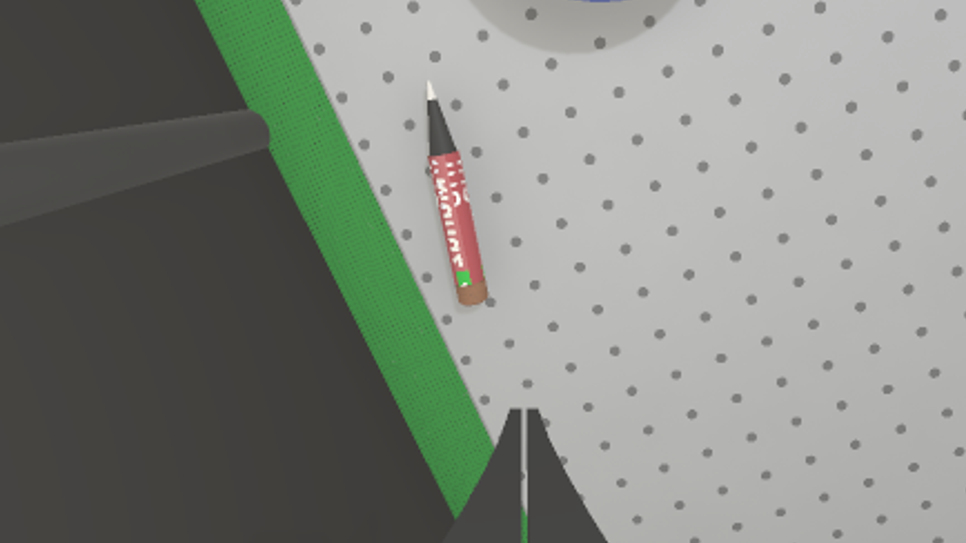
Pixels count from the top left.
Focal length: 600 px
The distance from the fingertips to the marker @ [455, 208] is 6.0in.
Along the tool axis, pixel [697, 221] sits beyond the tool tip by 6.4in.
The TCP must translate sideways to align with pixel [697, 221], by 3.4in to the right.
